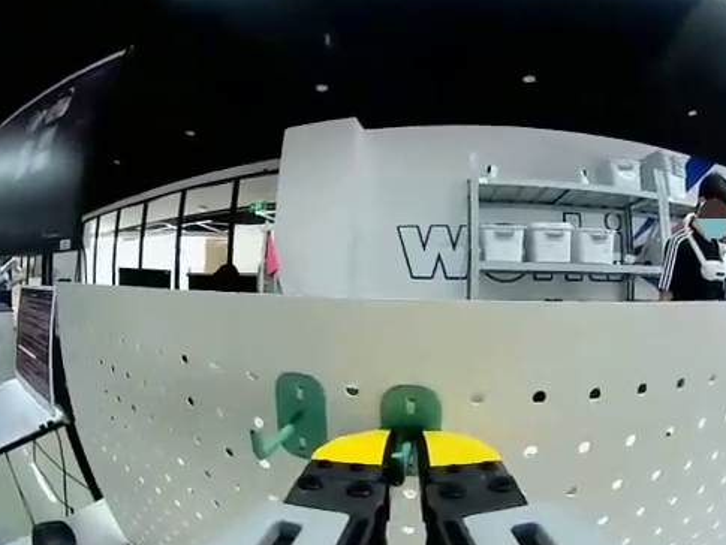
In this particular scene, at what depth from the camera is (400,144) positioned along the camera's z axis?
8.808 ft

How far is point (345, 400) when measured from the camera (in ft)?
0.416

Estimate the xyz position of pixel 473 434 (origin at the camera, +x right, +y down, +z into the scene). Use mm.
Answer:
(44, 66, 111)

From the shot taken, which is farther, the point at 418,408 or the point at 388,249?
the point at 388,249

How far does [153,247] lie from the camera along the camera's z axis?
410.1 centimetres

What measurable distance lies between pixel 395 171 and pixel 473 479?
2793 mm

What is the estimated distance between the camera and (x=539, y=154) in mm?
2319

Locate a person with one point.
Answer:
(695, 261)

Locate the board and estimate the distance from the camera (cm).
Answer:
[623,393], 9.3 cm

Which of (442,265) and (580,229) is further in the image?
(442,265)

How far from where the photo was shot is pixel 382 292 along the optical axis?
2674 mm

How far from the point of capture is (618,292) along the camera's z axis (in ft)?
6.777

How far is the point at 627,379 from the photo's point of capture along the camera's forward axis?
0.092m

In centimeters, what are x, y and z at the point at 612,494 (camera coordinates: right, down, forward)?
(11.7, 11.0, 8.8)

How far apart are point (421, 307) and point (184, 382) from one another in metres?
0.142

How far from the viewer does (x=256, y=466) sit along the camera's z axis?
0.463 ft

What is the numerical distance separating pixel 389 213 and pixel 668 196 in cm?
235.4

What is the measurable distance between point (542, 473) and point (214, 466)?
0.179 metres

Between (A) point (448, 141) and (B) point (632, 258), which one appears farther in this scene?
(A) point (448, 141)
